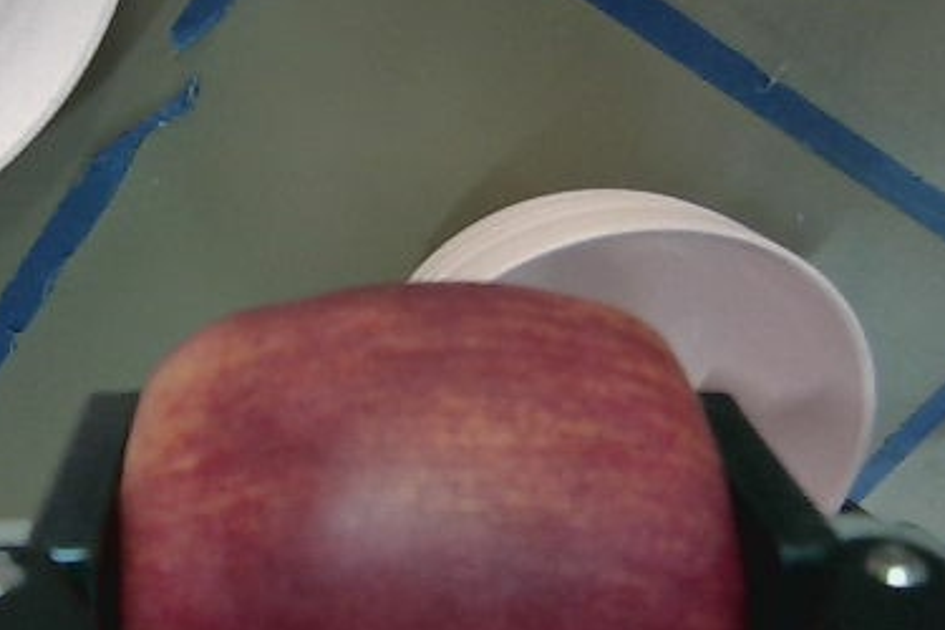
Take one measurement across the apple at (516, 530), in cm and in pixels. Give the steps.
True size ≈ 6.5 cm
Edge pixels: (122, 530), (732, 530)
Size in the image = 732 - 122 = 610 px
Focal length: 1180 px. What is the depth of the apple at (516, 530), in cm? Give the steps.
Depth = focal length · true size / size in the image = 1180 · 6.5 / 610 = 12.6 cm
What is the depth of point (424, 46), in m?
0.274
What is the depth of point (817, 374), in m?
0.289
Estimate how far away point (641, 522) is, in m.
0.122
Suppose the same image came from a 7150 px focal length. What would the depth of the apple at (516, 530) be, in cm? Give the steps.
Depth = focal length · true size / size in the image = 7150 · 6.5 / 610 = 76.2 cm
